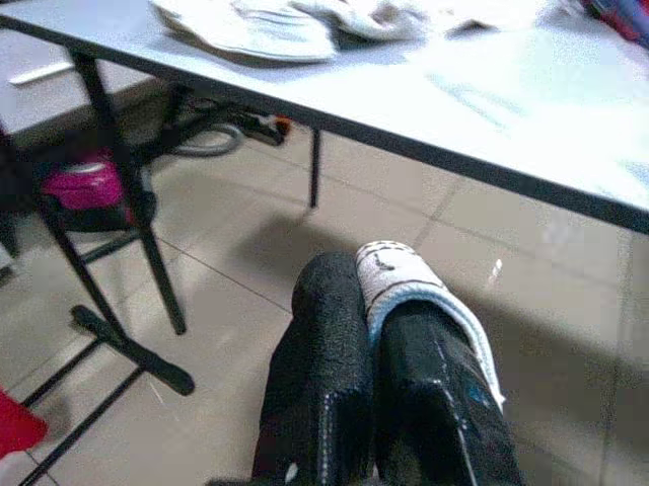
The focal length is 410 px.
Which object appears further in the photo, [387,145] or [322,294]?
[387,145]

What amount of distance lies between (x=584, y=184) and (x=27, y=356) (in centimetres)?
106.9

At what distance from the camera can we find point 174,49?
39.4 cm

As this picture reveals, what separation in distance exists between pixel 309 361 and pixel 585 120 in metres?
0.34

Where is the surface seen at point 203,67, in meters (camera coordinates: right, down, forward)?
(-0.110, -0.157, 0.366)

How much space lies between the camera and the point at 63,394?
2.762 feet

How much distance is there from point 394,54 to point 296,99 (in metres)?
0.13

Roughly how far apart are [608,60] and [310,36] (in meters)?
0.29

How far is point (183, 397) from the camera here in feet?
2.78

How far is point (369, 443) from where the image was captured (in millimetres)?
62

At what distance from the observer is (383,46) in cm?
40.6

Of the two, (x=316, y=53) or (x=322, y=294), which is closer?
(x=322, y=294)

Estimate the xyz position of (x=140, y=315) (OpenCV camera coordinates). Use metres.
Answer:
(-0.439, 0.172, 0.969)

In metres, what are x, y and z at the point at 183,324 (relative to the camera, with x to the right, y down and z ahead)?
(-0.326, 0.186, 0.932)

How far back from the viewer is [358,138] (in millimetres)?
307

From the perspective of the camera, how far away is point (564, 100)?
334 millimetres

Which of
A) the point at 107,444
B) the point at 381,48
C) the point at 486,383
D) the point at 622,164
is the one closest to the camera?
the point at 486,383

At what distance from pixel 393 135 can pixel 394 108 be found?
0.123ft

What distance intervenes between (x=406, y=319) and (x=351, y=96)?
11.54 inches

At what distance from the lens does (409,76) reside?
14.11 inches

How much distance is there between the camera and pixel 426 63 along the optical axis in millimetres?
379

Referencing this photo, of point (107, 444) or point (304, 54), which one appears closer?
point (304, 54)

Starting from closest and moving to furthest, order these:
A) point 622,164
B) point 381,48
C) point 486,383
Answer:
1. point 486,383
2. point 622,164
3. point 381,48
